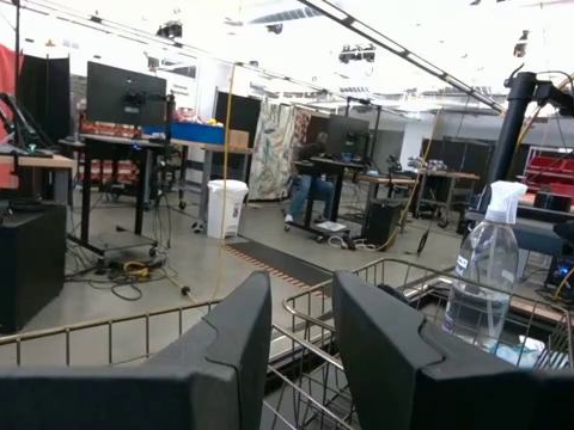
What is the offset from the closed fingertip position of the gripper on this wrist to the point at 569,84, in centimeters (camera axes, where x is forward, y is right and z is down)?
(96.7, 75.6, -37.3)

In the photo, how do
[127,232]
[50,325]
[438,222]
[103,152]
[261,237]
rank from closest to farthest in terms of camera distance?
1. [50,325]
2. [103,152]
3. [127,232]
4. [261,237]
5. [438,222]

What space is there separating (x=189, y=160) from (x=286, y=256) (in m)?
2.025

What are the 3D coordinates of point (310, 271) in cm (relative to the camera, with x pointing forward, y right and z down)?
(355.7, 20.9, 51.9)

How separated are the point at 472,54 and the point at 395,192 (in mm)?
2227

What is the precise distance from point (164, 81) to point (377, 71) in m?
3.718

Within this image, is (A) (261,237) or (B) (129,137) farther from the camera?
(A) (261,237)

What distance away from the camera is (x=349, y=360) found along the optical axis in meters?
0.090

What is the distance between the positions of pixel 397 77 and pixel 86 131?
14.781 feet

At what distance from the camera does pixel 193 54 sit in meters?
5.499

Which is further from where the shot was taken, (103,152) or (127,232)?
(127,232)

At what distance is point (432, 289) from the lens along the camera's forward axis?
0.803m

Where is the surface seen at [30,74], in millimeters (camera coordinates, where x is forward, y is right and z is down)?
(3443, -2370, -1300)

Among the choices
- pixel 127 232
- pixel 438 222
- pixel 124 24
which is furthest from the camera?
pixel 438 222

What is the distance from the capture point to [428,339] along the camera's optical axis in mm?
67

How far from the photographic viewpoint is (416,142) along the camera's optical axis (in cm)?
583.8

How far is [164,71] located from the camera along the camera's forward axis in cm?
550.2

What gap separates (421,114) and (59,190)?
16.409 feet

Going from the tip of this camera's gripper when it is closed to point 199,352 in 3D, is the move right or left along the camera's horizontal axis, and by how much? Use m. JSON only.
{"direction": "left", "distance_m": 0.019}

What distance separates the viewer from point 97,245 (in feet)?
10.102

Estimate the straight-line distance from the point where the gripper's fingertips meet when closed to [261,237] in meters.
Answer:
4.303

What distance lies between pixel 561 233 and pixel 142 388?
0.648 metres

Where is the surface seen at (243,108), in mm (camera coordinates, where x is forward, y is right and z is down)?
(4110, -468, -1137)

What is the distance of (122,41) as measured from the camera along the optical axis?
17.130 ft

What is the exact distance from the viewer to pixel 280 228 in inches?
191.60

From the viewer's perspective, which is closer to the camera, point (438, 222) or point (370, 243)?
point (370, 243)

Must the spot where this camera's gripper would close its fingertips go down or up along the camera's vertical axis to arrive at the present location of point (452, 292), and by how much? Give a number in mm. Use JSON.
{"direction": "down", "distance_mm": 100}
